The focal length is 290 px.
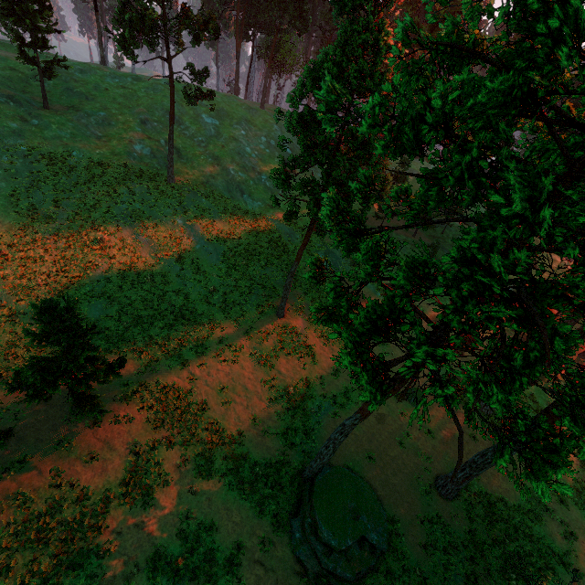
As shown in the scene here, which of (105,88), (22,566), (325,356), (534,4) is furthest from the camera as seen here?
(105,88)

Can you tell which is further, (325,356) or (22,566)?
(325,356)

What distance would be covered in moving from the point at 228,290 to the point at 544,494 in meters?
26.4

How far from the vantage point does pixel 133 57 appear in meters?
26.7

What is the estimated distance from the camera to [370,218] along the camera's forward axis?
46.6 m

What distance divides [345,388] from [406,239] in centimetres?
2928

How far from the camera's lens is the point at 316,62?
15.4m

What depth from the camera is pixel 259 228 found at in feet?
119

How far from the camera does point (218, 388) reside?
71.3 feet

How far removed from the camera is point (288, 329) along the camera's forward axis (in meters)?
26.6

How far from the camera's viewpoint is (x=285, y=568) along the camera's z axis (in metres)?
15.1

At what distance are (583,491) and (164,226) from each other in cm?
4327

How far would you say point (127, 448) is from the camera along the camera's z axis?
17.0 meters

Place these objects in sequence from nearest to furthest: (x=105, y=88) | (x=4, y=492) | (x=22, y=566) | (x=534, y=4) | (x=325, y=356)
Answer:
1. (x=534, y=4)
2. (x=22, y=566)
3. (x=4, y=492)
4. (x=325, y=356)
5. (x=105, y=88)

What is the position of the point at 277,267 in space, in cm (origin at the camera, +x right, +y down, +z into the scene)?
(-167, -278, 3241)

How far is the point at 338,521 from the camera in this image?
50.3 ft

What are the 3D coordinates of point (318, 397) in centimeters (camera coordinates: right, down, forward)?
(204, 821, 2295)

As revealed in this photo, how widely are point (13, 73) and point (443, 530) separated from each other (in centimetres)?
6158

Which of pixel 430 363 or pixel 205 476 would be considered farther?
pixel 205 476

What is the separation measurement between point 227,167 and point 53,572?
4004 cm

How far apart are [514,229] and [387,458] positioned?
2100 cm

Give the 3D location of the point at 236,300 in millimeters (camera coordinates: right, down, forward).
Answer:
(-5405, 747, 28125)

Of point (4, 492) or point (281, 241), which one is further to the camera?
point (281, 241)
